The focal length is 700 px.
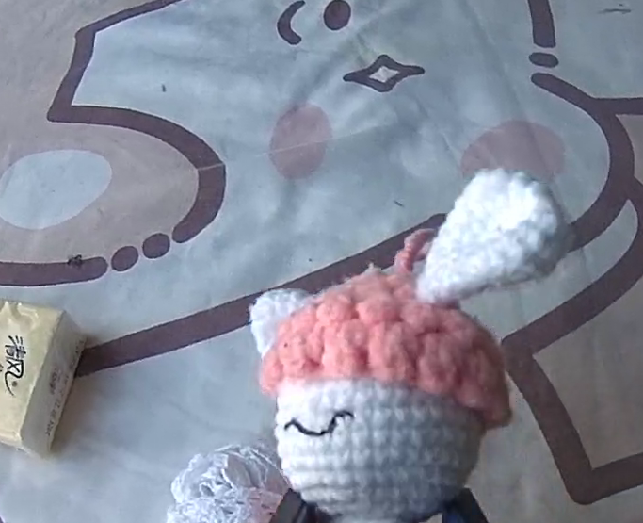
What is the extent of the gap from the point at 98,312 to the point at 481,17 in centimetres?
24.4

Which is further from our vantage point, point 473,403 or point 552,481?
point 552,481

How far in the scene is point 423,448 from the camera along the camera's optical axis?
132mm

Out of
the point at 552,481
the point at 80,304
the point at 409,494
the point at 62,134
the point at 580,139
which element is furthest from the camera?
the point at 62,134

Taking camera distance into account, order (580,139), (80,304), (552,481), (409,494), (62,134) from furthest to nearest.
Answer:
(62,134) > (580,139) > (80,304) > (552,481) > (409,494)

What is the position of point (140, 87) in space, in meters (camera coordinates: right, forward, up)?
(-0.093, 0.345, 0.090)

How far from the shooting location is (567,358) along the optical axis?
253 mm

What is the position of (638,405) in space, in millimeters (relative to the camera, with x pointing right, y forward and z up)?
(119, 242, -53)

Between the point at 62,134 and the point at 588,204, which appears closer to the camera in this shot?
the point at 588,204

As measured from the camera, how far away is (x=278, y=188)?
303 millimetres

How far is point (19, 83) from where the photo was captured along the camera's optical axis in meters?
0.362

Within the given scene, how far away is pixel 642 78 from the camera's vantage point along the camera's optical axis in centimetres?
32.9

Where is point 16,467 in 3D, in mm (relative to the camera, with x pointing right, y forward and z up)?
(-121, 250, -77)

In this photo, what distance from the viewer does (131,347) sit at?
0.888ft

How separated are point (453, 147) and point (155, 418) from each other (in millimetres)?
172

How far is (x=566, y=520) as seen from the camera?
8.77 inches

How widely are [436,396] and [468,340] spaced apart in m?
0.013

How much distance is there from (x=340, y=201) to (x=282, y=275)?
1.66 inches

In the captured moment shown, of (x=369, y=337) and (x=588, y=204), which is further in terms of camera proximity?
(x=588, y=204)

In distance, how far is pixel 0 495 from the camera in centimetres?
24.5

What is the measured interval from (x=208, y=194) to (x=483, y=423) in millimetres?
194

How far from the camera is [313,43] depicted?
0.351 metres
